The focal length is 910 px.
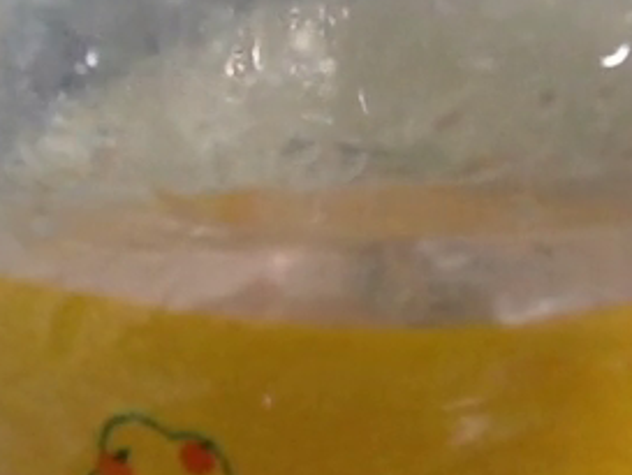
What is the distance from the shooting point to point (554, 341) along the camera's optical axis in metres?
0.050

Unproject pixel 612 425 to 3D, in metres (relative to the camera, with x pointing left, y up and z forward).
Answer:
(-0.017, -0.011, 0.050)

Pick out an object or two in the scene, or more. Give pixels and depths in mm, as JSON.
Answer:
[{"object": "orange-labelled bottle", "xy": [369, 471], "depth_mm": 49}]

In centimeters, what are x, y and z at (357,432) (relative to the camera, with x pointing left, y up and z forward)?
(-0.2, -1.1, 4.9)

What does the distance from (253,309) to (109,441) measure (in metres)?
0.012

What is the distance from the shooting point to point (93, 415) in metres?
0.053

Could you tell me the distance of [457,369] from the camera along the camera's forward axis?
0.049m

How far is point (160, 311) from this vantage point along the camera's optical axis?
5.3 centimetres

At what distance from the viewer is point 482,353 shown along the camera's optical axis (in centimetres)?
4.9

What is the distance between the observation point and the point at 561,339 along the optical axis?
5.0cm

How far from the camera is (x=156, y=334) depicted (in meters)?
0.052

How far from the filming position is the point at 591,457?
0.050 m
